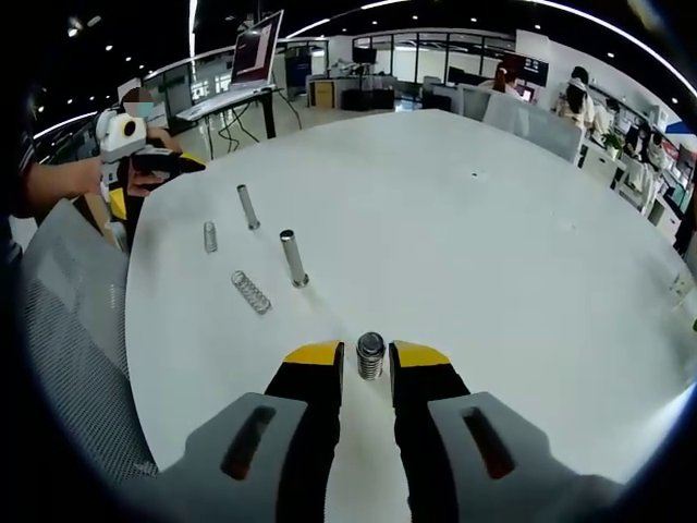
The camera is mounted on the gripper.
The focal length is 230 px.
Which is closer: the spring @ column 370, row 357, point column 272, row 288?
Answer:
The spring @ column 370, row 357.
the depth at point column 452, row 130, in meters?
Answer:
~0.719 meters.
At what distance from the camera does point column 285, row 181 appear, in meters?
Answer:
~0.395 meters.
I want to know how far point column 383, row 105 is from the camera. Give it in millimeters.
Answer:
~4025 millimeters.
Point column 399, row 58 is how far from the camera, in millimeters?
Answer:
~3926 millimeters.
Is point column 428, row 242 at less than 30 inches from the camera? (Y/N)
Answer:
Y.
